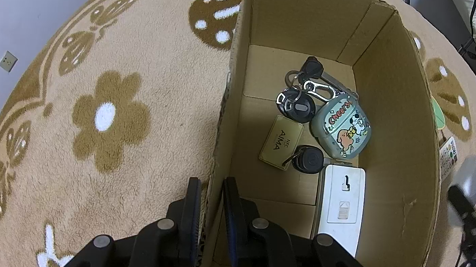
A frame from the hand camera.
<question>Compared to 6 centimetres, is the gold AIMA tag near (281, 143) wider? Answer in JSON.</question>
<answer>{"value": false}</answer>
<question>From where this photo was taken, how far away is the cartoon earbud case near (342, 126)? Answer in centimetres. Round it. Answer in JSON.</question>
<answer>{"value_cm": 16}</answer>
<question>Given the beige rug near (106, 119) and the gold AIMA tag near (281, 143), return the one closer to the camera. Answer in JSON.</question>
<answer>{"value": "gold AIMA tag"}</answer>
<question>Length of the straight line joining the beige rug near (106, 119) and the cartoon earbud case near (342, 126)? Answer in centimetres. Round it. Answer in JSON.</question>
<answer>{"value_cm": 24}</answer>
